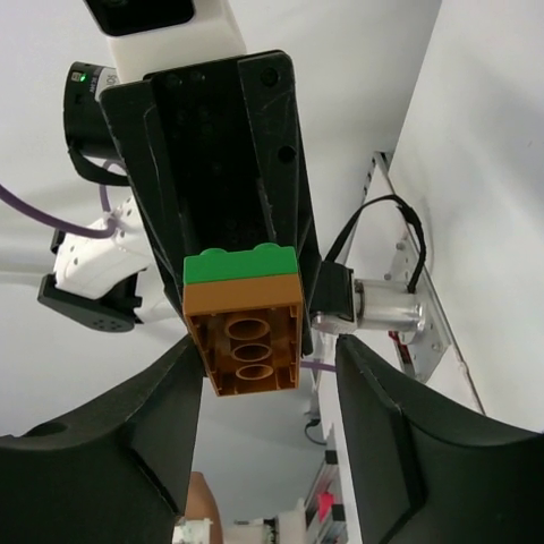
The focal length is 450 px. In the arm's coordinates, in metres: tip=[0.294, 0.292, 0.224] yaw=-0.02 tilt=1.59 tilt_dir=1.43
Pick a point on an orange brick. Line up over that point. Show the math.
Orange brick: at (248, 333)
Spot straight below the gripper: (269, 342)
Error right in the image ≈ 0.015 m, ignoring height (the point only appears left of the landing spot because of the viewpoint)
Error up in the image ≈ -0.009 m, ignoring height (the point only appears above the landing spot because of the viewpoint)
Image right, in the arm's axes = (cos(yaw), sin(yaw)) = (cos(-0.02), sin(-0.02)) = (1.000, -0.020)
Image up, in the arm's axes = (-sin(yaw), cos(yaw)) = (0.020, 1.000)
Move = error right × image right + error up × image up = 0.015 × (1.000, -0.020) + (-0.009) × (0.020, 1.000) = (0.015, -0.009) m
Goal = tip + move = (0.294, 0.292) + (0.015, -0.009) = (0.309, 0.283) m
Length of the move = √(0.015² + (-0.009)²) = 0.017 m
Lined up already (within 0.02 m)? 0.017 < 0.02, so yes
